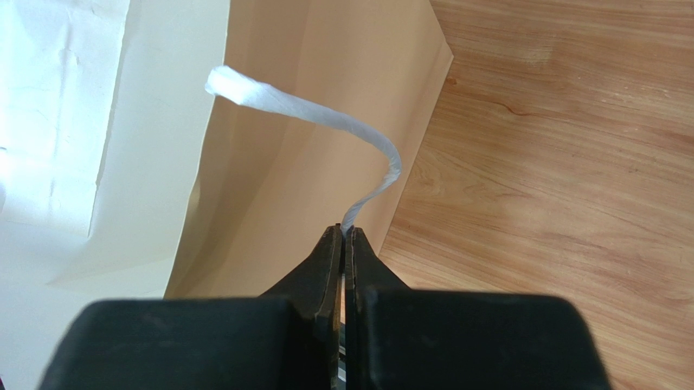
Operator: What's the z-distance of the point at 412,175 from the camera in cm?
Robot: The point at 412,175 sits about 32.5 centimeters away.
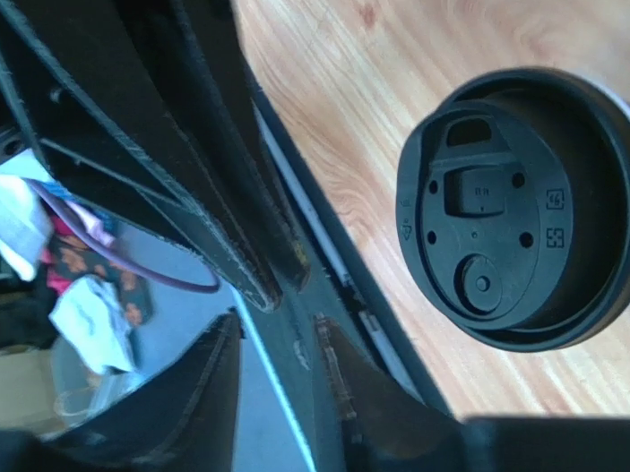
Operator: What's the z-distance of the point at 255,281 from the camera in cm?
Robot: The point at 255,281 sits about 16.2 centimeters away.
